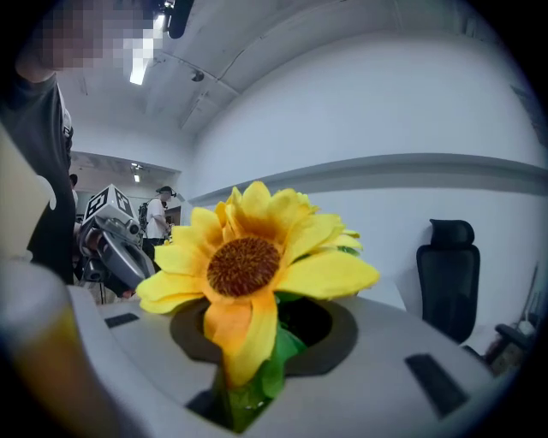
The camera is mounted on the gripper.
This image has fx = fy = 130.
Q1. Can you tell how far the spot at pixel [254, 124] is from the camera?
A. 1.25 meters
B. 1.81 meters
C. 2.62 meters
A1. A

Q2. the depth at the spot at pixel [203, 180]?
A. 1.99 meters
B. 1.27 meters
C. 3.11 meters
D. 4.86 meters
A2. A

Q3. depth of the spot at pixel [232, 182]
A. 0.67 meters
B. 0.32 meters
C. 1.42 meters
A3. C

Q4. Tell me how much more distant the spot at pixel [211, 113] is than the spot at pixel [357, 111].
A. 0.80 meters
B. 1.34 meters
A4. B

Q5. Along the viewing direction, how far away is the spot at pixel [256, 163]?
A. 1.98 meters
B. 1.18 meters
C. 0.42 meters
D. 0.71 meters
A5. B

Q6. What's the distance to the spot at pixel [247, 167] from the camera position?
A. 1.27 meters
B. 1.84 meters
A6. A

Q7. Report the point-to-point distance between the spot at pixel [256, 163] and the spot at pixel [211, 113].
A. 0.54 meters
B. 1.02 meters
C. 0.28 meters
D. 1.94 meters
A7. D

